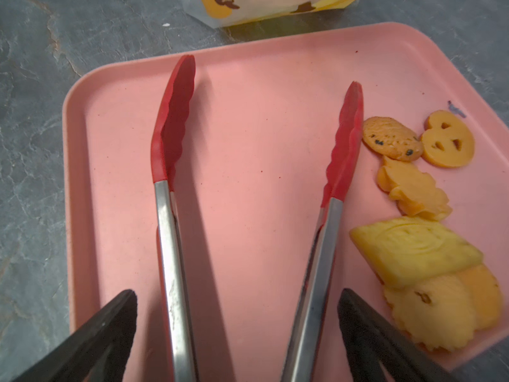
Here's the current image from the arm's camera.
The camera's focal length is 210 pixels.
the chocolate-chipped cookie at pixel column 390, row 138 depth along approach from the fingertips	3 inches
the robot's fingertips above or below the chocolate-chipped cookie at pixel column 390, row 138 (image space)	Below
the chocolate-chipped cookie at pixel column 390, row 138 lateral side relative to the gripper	Right
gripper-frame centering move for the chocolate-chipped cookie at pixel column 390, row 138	Right 4 inches and up 2 inches
